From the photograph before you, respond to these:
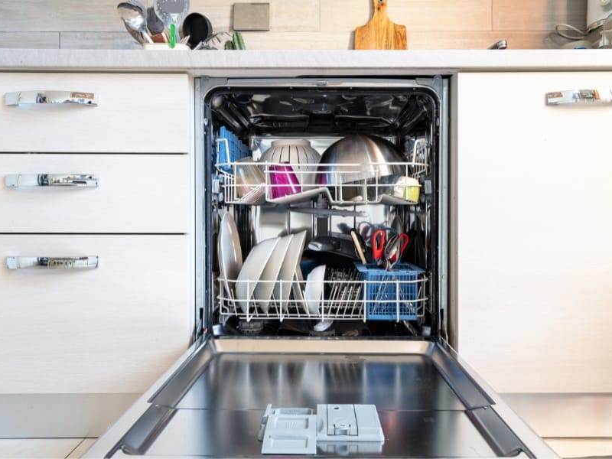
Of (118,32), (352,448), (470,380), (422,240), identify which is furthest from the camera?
(118,32)

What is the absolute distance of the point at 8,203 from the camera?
995 millimetres

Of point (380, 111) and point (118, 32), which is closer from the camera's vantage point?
point (380, 111)

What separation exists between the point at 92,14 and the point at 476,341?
1464 millimetres

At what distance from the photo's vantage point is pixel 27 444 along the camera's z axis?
1021 mm

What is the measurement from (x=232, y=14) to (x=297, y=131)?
0.44 metres

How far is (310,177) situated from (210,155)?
0.25 meters

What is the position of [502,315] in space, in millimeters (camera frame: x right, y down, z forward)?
(389, 171, 985)

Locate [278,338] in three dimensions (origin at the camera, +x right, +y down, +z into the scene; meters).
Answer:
(-0.06, 0.22, 1.03)

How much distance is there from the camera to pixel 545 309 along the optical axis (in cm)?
98

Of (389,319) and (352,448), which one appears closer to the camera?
(352,448)

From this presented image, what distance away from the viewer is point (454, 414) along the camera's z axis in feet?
2.44

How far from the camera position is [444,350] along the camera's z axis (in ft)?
3.12

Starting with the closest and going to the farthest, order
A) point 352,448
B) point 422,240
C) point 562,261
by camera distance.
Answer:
point 352,448 < point 562,261 < point 422,240

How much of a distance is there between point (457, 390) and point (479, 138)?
0.48 meters

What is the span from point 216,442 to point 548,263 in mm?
710

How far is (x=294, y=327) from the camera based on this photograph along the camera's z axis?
1.16 m

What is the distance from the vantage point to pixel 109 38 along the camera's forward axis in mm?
1573

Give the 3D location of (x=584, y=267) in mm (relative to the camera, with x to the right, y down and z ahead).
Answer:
(550, 75, 977)

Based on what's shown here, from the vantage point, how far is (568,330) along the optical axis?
98cm

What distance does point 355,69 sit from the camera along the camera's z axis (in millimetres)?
996

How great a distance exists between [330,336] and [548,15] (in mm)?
1233

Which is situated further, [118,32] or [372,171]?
[118,32]
